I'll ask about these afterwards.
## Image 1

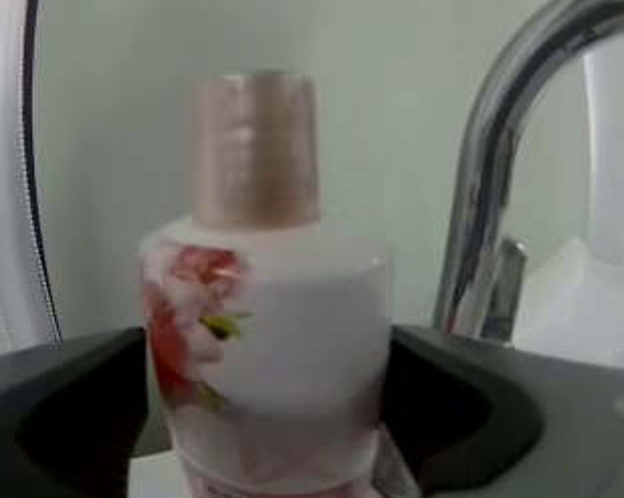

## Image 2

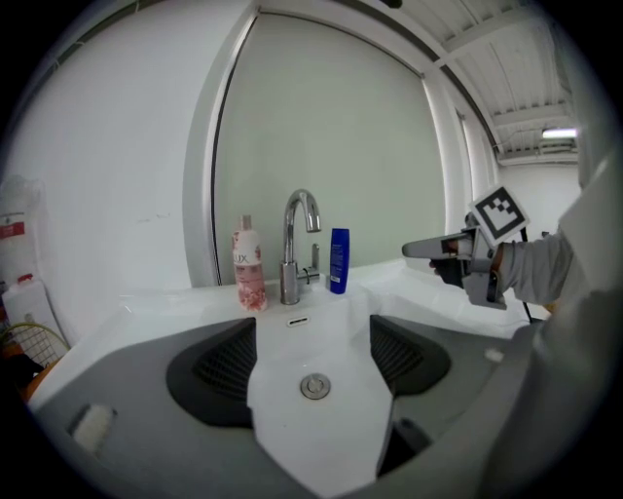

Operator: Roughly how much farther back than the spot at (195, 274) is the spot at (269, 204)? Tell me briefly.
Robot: Looks like 0.176 meters.
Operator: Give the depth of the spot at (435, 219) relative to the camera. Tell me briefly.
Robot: 0.898 meters, roughly.
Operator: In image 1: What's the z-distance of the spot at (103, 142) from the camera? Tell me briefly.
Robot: Maybe 0.214 meters.
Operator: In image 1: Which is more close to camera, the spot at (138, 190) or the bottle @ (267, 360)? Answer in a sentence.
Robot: That would be the bottle @ (267, 360).
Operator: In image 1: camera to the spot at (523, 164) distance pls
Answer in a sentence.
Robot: It's 0.581 meters away.
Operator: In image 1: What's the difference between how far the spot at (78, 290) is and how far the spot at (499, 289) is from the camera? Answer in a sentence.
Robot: My estimate is 0.042 meters.
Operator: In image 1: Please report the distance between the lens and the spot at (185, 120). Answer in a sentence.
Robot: Its depth is about 0.245 meters.
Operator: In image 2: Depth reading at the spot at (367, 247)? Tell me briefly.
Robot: Close to 0.689 meters.
